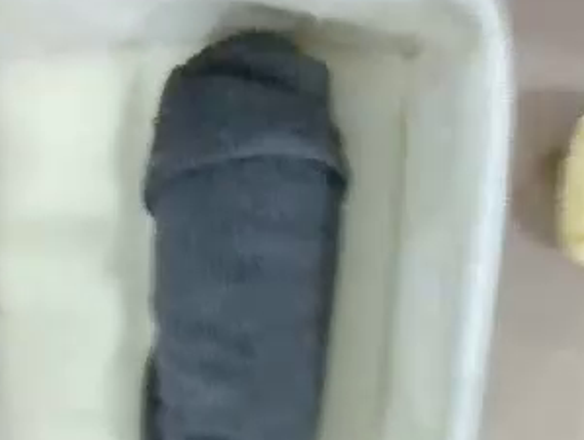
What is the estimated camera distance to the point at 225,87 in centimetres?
25.6

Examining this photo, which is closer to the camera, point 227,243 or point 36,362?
point 227,243

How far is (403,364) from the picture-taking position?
30.7 centimetres

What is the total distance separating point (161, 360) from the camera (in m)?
0.280

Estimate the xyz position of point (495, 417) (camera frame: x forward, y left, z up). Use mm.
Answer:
(346, -105, -100)

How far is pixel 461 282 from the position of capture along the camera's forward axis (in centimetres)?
20.4

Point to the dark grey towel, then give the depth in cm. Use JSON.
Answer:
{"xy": [245, 278], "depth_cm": 26.3}

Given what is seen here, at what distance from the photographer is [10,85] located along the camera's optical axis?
1.054 ft

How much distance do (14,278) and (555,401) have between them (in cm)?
28.4

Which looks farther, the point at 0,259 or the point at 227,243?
the point at 0,259

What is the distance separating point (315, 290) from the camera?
271mm

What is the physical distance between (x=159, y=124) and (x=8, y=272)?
0.417ft

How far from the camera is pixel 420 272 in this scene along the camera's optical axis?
286 mm

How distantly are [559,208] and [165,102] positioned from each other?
193 millimetres

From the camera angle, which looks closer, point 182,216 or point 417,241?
point 182,216

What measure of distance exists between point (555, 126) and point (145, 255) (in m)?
0.206

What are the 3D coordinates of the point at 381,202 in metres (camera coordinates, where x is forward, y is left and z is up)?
(0.327, -0.041, 0.009)

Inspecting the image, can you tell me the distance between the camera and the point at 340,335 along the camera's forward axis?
33.6 centimetres
